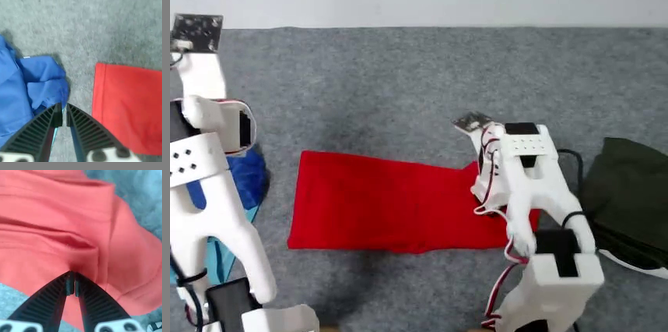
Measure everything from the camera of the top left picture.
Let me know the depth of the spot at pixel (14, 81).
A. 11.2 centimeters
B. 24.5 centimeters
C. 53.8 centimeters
B
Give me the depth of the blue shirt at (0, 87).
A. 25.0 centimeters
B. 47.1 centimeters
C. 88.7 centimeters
A
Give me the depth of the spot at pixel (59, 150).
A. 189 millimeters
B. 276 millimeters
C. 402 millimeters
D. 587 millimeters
B
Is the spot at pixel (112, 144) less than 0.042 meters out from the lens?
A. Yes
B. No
B
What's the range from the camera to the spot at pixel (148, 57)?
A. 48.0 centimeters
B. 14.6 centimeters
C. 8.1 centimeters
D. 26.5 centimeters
D
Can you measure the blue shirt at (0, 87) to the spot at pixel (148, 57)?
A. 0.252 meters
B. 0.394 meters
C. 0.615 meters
A
